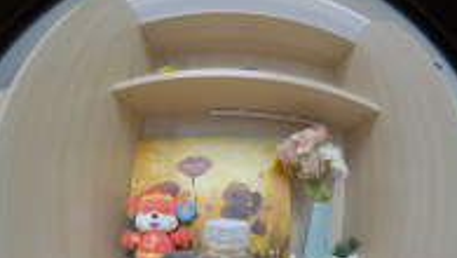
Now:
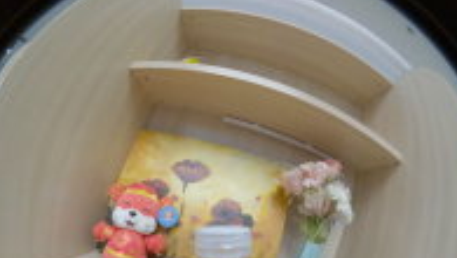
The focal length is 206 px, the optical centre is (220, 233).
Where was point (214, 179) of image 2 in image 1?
[217, 168]
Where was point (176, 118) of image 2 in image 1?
[167, 122]
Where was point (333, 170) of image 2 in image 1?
[320, 133]
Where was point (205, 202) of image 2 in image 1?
[214, 190]
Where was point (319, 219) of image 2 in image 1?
[319, 180]
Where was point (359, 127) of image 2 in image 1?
[333, 90]
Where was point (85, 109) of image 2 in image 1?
[86, 136]
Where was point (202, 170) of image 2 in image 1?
[204, 162]
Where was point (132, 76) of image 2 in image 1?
[117, 97]
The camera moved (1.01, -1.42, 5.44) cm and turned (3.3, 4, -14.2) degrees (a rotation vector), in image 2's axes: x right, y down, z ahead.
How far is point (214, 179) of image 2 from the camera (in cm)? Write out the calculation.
Same point in image 1: (217, 168)
Lens distortion: small
Corrected for the turn = (217, 168) rotated by (-3.3, -4, 14.2) degrees = (217, 180)
Shift in x = 217 - 214 = 3 px, too small to triangulate
Estimated depth ≈ 55.4 cm
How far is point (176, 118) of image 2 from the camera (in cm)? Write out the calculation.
Same point in image 1: (167, 122)
Lens distortion: too large to triangulate
Estimated depth ≈ 59.3 cm
